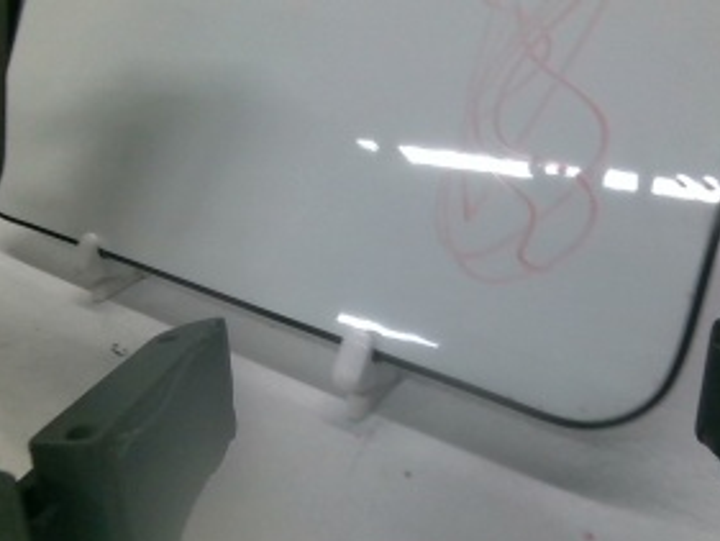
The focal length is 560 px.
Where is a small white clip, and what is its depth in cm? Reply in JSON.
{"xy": [365, 378], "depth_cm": 20.6}
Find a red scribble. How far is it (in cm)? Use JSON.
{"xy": [516, 221], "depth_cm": 18.9}
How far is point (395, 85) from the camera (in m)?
0.213
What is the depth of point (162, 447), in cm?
7.1
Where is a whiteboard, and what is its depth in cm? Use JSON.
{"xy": [429, 173], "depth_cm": 20.4}
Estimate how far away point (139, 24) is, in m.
0.281
